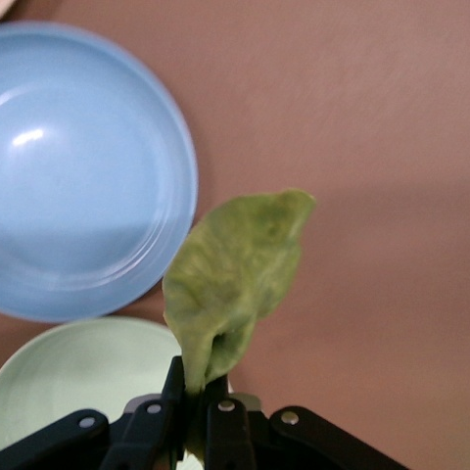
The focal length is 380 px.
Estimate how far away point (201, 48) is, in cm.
26.6
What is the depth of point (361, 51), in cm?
27.6
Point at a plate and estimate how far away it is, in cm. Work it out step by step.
Position in the image: (53, 176)
Opposite edges: (52, 24), (52, 321)
Size in pixels = 321 - 24 = 297 px
True size ≈ 19.9 cm
Distance = focal length · true size / size in pixels = 380 · 19.9 / 297 = 25.5 cm
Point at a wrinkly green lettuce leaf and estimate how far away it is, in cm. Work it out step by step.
Position in the image: (232, 271)
Opposite edges: (181, 348), (286, 190)
Size in pixels = √((286 - 181)² + (348 - 190)²) = 190 px
True size ≈ 7.0 cm
Distance = focal length · true size / size in pixels = 380 · 7.0 / 190 = 14.0 cm
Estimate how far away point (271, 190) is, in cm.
29.0
